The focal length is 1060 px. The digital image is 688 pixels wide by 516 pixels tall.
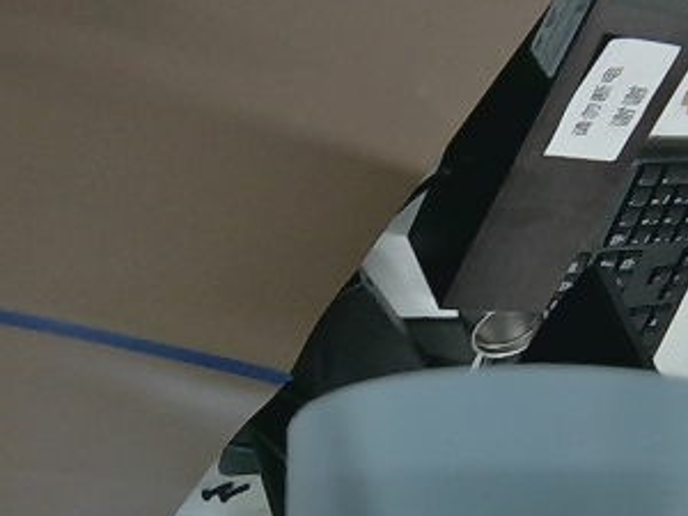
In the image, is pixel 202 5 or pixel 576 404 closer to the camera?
pixel 576 404

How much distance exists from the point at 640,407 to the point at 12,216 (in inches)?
15.91

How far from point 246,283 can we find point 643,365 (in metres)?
0.20

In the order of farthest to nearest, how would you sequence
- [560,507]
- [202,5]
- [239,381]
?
[239,381] → [202,5] → [560,507]

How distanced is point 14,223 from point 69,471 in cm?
19.5

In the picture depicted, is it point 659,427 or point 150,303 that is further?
point 150,303

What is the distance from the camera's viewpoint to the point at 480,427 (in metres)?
0.13

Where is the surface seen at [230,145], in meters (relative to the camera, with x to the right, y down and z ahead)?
(-0.050, -0.050, 0.486)

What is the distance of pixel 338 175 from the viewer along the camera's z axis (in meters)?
0.51

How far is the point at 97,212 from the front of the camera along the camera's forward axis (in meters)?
0.49

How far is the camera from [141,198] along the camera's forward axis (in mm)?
494

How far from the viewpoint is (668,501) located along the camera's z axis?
0.395 feet

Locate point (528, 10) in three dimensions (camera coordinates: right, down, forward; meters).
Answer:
(0.082, -0.110, 0.471)

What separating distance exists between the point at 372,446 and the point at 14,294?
41.2 cm

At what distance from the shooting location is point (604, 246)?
28.98 inches

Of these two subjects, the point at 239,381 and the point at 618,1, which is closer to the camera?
the point at 618,1

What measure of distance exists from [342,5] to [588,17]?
14.8cm

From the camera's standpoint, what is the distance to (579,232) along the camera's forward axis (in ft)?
2.12

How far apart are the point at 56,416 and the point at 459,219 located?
0.25 metres

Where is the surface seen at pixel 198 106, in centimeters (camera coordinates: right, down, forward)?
(-6.2, -6.5, 46.7)

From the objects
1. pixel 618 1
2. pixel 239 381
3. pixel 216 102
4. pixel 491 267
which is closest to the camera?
pixel 216 102

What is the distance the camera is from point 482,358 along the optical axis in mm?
733

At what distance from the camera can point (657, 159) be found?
690mm
